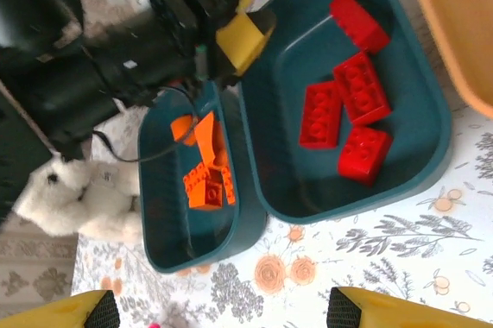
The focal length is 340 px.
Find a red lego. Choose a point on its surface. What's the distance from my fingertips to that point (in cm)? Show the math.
Where the fingertips would meet: pixel (223, 304), depth ≈ 9.3 cm
Red lego: pixel (353, 20), depth ≈ 32.0 cm
Forward = object depth - fingertip depth = 32.0 - 9.3 = 22.7 cm
Right of the fingertips ≈ 12.7 cm
Down from the fingertips ≈ -18.5 cm
Straight-line distance = √(forward² + right² + down²) = √(22.7² + 12.7² + (-18.5)²) = 31.9 cm
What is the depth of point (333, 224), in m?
0.33
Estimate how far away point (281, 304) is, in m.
0.35
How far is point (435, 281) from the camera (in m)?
0.26
